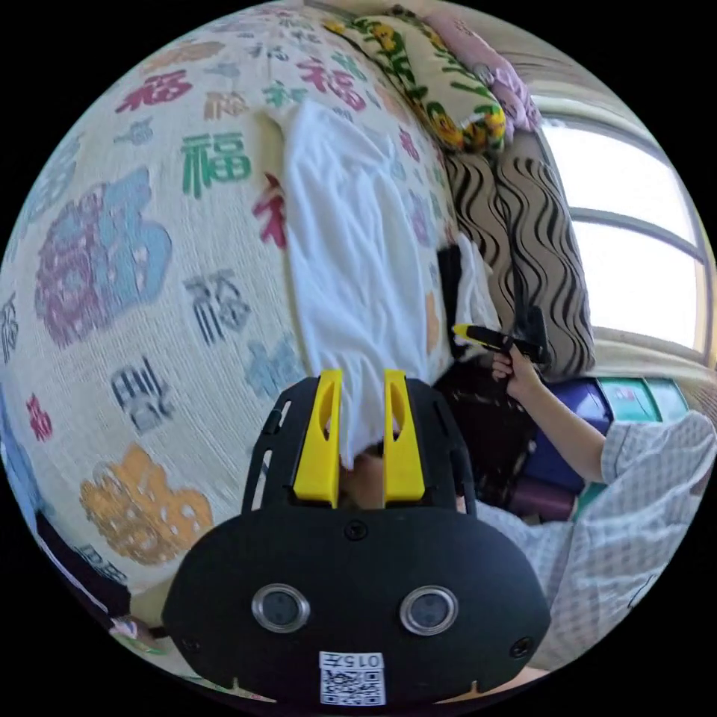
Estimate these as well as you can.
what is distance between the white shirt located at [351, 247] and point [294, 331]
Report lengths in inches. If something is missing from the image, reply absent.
6.6
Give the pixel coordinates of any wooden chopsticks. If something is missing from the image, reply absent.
absent
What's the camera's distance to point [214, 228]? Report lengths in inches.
6.5
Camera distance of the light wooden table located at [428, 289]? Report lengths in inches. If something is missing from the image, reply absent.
absent
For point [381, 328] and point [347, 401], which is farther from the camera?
point [381, 328]
